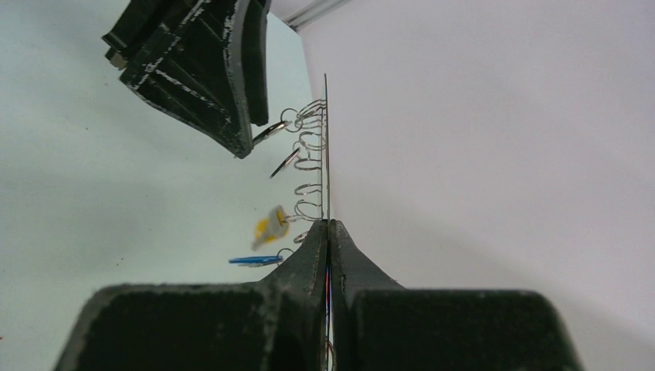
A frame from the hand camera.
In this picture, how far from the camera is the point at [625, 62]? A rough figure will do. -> Somewhere near 56 cm.
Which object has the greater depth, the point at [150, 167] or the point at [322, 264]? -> The point at [150, 167], it's more distant.
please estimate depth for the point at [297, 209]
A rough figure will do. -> The depth is 67 cm.
